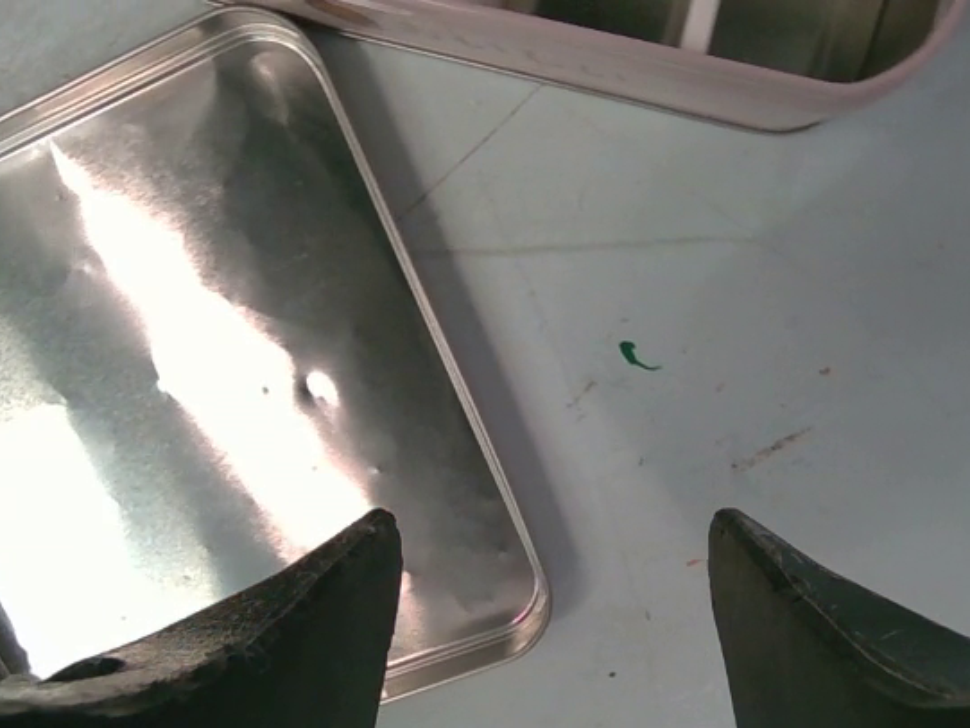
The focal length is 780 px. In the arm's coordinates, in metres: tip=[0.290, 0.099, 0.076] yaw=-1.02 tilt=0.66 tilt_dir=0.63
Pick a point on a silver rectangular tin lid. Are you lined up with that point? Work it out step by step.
Silver rectangular tin lid: at (147, 395)
Where the gripper would land if lowered straight down: (567, 438)
Offset right in the picture ≈ -0.121 m
Offset up in the picture ≈ 0.013 m
Picture right, in the arm's axes = (cos(yaw), sin(yaw)) = (cos(-1.02), sin(-1.02)) = (0.523, -0.852)
Picture up, in the arm's axes = (-sin(yaw), cos(yaw)) = (0.852, 0.523)
Move = offset right × picture right + offset up × picture up = -0.121 × (0.523, -0.852) + 0.013 × (0.852, 0.523) = (-0.052, 0.110) m
Goal = tip + move = (0.290, 0.099) + (-0.052, 0.110) = (0.238, 0.209) m
Length of the move = √((-0.052)² + 0.110²) = 0.122 m
Lined up (within 0.02 m)? 0.122 ≥ 0.02, so no
